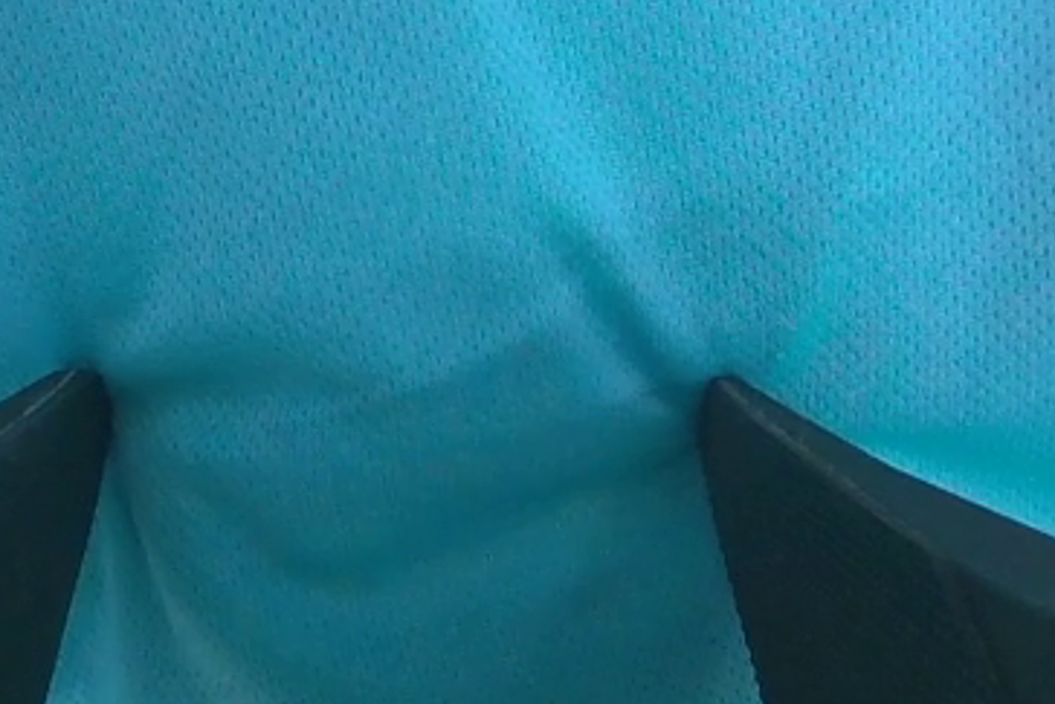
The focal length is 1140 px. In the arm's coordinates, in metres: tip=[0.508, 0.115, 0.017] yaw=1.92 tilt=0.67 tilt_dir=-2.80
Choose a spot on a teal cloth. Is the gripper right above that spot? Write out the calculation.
Teal cloth: pixel (415, 15)
Where the gripper would land: (392, 396)
Gap right in the picture: about 0.003 m
Gap up in the picture: about 0.048 m
Picture right, in the arm's axes = (cos(yaw), sin(yaw)) = (cos(1.92), sin(1.92)) = (-0.342, 0.940)
Picture up, in the arm's axes = (-sin(yaw), cos(yaw)) = (-0.940, -0.342)
Move = gap right * picture right + gap up * picture up = 0.003 * (-0.342, 0.940) + 0.048 * (-0.940, -0.342) = (-0.046, -0.014) m
New position = tip + move = (0.508, 0.115) + (-0.046, -0.014) = (0.462, 0.101) m
Length of the move = sqrt((-0.046)^2 + (-0.014)^2) = 0.048 m
Lined up (within 0.02 m)? 0.048 >= 0.02, so no
